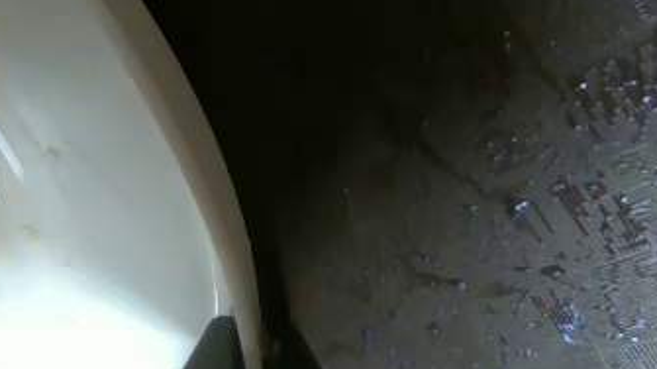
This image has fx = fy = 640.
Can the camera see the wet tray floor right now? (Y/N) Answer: Y
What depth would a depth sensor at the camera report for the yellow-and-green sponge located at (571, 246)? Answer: not in the image
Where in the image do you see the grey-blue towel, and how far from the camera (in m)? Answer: can't see any grey-blue towel
